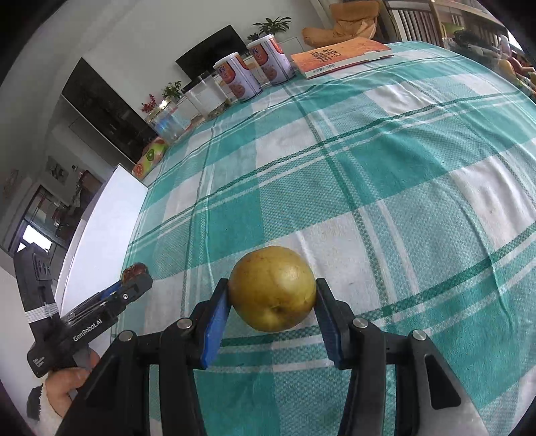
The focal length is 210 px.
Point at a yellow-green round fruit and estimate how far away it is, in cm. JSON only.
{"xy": [272, 286], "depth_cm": 9.4}
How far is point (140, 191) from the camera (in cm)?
39.4
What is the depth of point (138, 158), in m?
2.819
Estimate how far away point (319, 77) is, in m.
0.305
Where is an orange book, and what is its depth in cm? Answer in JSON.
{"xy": [315, 62], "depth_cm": 30.7}
